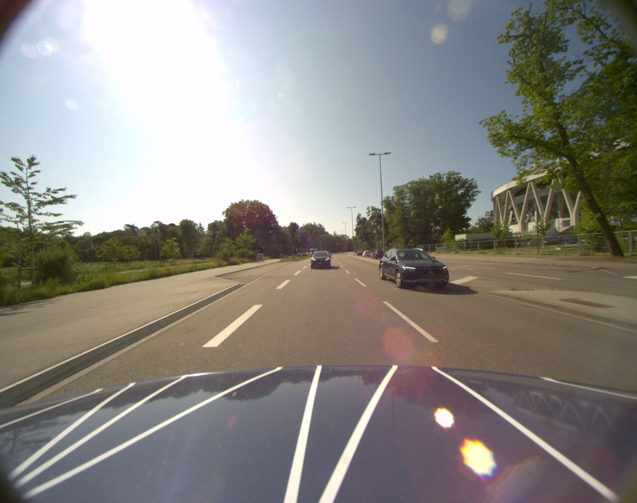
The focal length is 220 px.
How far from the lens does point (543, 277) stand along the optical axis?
12170 mm

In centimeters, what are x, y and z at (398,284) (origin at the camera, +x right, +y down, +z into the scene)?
(382, 146, 1092)

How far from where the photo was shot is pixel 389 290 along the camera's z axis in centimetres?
926

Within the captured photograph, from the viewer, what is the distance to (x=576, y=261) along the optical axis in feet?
57.9

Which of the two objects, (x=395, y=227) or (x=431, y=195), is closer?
(x=431, y=195)

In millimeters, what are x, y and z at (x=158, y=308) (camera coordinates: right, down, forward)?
(-4766, 1618, 6616)

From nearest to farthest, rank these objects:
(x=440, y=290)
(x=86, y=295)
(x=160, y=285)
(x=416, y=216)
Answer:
(x=440, y=290) → (x=86, y=295) → (x=160, y=285) → (x=416, y=216)

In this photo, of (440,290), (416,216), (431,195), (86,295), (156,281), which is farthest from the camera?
(416,216)

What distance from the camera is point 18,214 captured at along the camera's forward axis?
9.51m

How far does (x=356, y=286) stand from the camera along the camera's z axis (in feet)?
34.7

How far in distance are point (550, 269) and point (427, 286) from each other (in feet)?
40.0

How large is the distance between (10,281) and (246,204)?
66.5m

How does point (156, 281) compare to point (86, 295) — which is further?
point (156, 281)

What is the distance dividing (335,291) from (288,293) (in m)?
1.94

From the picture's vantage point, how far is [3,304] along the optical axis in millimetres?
7613

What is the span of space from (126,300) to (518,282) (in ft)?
55.9

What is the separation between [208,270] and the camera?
22851 mm

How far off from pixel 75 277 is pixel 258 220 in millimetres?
58708

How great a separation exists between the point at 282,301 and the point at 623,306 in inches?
361

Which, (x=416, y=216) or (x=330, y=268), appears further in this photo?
(x=416, y=216)

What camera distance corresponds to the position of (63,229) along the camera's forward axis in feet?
33.0

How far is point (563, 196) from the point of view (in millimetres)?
62316

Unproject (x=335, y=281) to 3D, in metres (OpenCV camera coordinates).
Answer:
(0.88, 1.53, 12.51)
